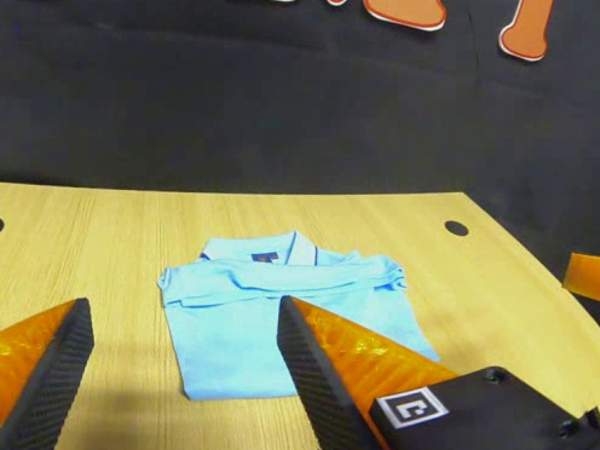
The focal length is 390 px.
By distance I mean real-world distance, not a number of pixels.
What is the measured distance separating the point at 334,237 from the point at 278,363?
310 mm

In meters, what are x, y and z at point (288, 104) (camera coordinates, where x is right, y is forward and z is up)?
(-0.013, 0.601, 0.219)

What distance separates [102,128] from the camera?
1.760ft

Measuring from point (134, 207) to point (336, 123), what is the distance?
39.1 cm

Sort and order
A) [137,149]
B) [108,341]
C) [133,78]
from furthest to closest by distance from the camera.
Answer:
[137,149] > [133,78] > [108,341]

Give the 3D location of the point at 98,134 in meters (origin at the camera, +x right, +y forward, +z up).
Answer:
(-0.320, 0.542, 0.159)

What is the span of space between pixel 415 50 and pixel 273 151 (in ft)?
1.059

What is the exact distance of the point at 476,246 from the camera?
74.8 cm

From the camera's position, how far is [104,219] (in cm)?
57.6

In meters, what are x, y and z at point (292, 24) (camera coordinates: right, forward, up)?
(0.005, 0.505, 0.330)

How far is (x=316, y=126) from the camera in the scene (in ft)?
2.118

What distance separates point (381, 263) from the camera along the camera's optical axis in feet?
2.020

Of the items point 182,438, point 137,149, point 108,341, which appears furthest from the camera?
point 137,149

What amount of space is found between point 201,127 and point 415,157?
0.435m

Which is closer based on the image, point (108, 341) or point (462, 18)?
point (108, 341)

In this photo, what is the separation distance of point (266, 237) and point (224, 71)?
1.004 ft

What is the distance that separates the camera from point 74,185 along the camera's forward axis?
1.952 ft

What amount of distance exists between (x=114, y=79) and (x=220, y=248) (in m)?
0.338

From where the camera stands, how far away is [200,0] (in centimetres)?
44.0

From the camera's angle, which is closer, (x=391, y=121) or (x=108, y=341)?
(x=108, y=341)

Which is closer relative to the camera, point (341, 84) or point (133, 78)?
point (133, 78)

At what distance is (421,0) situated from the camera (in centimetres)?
51.7

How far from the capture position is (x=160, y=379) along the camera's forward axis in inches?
14.74
